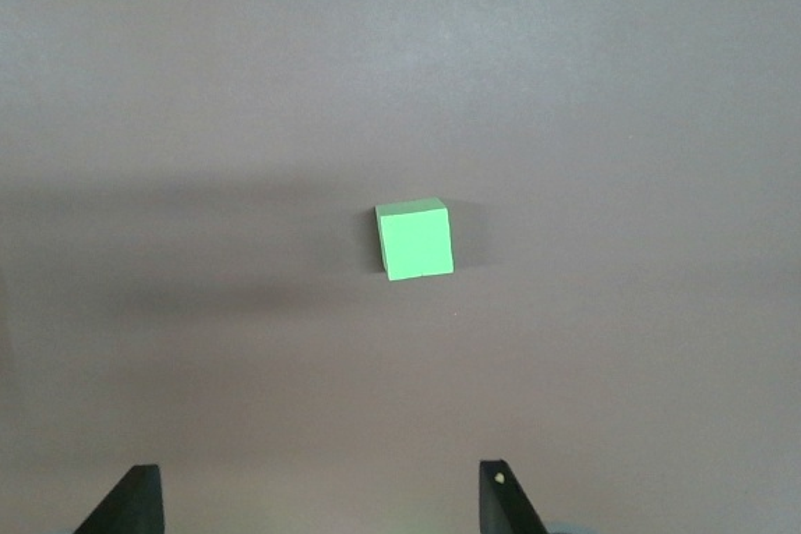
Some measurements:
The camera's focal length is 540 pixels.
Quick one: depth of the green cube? The depth is 0.475 m.
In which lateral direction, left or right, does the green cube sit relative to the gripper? The answer is right.
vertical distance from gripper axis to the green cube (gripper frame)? Moving 0.062 m up aligns it.
